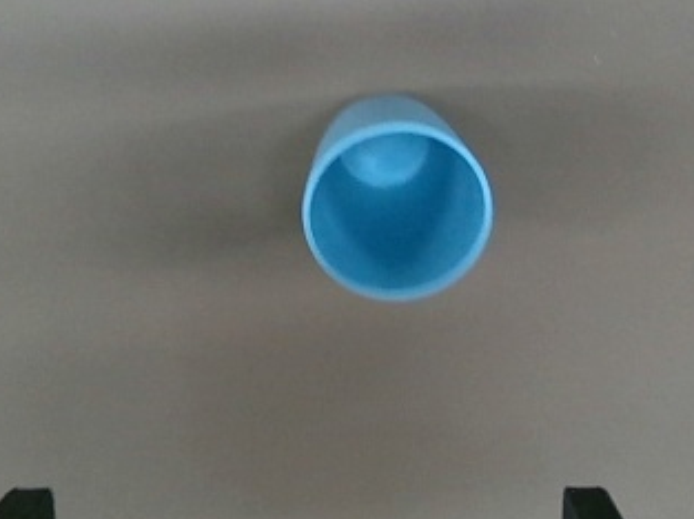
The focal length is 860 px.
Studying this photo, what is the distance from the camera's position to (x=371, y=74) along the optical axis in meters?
0.425

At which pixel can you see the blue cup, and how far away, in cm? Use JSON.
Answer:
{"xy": [397, 198], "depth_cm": 43.2}

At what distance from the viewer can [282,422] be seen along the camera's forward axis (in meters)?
0.510

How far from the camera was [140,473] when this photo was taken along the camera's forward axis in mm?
524

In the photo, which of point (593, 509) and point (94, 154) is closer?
point (593, 509)

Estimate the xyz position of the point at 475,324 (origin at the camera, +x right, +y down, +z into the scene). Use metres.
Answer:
(0.072, 0.036, 0.486)

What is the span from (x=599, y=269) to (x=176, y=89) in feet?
0.810

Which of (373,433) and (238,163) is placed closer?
(238,163)

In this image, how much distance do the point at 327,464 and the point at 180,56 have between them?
0.836 ft

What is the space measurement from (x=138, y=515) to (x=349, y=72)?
30.0 cm

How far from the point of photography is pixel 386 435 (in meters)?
0.516

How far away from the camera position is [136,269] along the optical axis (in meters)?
0.468

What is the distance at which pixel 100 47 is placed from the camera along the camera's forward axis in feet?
1.363

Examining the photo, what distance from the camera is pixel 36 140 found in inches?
17.14

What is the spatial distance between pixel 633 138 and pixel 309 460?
0.262m

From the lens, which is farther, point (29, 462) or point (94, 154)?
point (29, 462)

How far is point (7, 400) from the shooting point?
1.639 feet

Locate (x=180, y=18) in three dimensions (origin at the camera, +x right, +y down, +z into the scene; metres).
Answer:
(-0.081, -0.117, 0.410)
